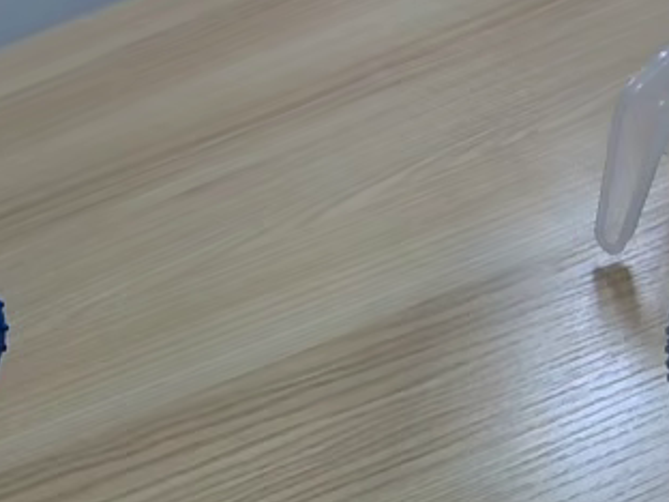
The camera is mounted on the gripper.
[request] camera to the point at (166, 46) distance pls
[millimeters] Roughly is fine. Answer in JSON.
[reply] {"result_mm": 596}
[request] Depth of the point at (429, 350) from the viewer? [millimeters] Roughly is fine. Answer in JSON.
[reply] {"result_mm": 378}
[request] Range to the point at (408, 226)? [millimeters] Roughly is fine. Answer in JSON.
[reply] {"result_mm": 432}
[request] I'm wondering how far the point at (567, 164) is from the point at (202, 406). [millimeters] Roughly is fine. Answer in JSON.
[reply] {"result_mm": 219}
